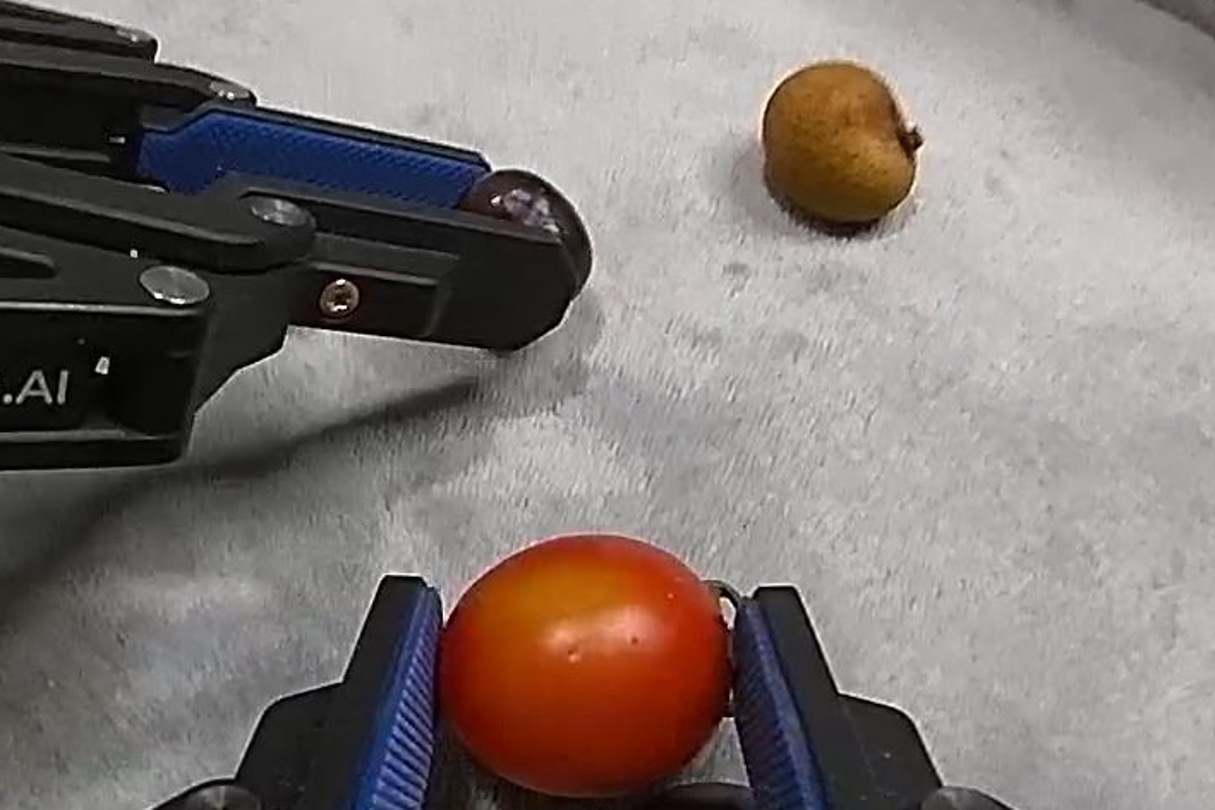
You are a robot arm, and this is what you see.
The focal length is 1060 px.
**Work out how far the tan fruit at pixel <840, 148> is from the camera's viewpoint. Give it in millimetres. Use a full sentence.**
The distance from the camera to the tan fruit at pixel <840, 148> comes out to 174 mm.

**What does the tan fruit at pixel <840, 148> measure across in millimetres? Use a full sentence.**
The physical width of the tan fruit at pixel <840, 148> comes out to 28 mm.

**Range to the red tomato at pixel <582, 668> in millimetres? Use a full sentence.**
Measured from the camera, the red tomato at pixel <582, 668> is 108 mm away.

